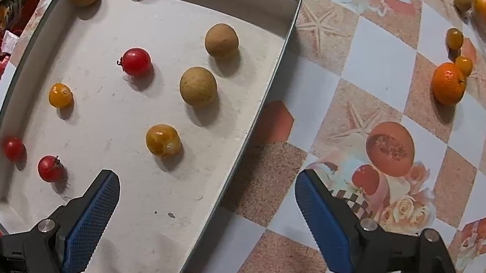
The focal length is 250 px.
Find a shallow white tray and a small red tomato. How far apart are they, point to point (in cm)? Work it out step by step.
Shallow white tray: at (168, 201), depth: about 17.5 cm
Small red tomato: at (136, 60), depth: about 17.8 cm
Gap across the image: about 10.6 cm
Depth gap = 17.8 - 17.5 = 0.3 cm
Total distance = sqrt(gap across the image^2 + depth gap^2) = sqrt(10.6^2 + 0.3^2) = 10.6 cm
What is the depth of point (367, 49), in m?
0.173
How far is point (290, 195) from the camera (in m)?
0.168
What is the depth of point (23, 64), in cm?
18.8
